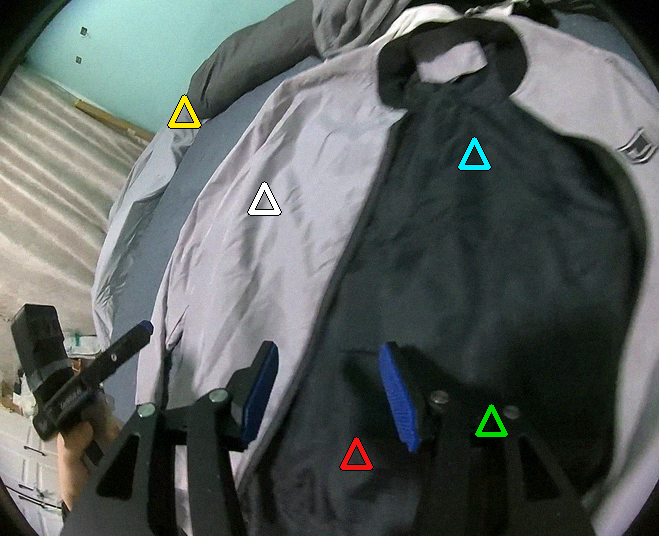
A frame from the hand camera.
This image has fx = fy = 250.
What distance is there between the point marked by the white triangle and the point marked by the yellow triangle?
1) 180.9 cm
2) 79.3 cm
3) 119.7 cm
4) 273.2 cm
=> 3
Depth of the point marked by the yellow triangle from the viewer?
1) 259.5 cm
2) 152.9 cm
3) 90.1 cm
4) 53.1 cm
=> 3
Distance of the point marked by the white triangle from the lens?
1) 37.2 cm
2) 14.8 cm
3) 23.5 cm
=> 3
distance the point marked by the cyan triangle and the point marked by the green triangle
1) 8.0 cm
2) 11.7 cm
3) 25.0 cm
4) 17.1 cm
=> 4
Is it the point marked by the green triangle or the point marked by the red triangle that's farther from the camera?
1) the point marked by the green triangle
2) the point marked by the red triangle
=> 2
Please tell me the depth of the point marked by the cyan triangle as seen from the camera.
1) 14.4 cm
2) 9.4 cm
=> 1
